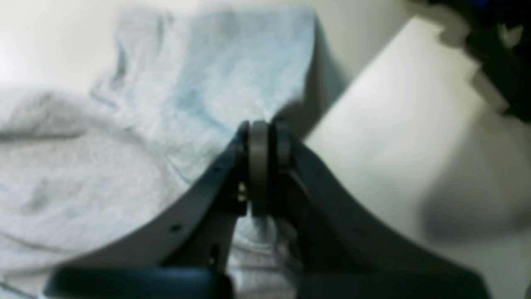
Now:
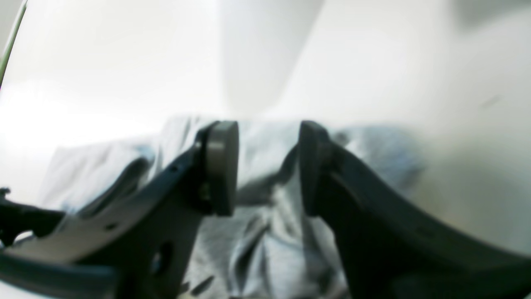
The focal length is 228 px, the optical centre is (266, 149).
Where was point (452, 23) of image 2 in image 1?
[433, 232]
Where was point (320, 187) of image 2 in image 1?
on the gripper
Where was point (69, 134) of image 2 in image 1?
out of view
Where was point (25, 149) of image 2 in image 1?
out of view
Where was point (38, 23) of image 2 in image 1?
out of view
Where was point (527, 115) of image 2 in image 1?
out of view
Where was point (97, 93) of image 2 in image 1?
out of view
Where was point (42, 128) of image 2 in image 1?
out of view
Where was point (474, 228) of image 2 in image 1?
out of view
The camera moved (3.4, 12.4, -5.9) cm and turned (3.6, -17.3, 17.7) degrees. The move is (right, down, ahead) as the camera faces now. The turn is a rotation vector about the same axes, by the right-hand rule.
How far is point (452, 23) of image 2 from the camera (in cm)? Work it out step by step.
In image 1: (433, 232)
Lens distortion: small
Corrected for the turn = (433, 232) rotated by (-3.6, 17.3, -17.7) degrees = (612, 193)
Shift in y = 193 - 23 = 170 px
Pixels from centre = 193 - 149 = 44 px
Depth = (focal length * move down - pixels from centre * move ahead) / shift = (228 * 12.4 - 44 * (-5.9)) / 170 = (2827.2 - (-259.6)) / 170 = 3086.8 / 170 = 18.2 cm
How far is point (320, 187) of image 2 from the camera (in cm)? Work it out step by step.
In image 1: it moves with the camera, so can't triangulate
Depth by eye: about 8.6 cm
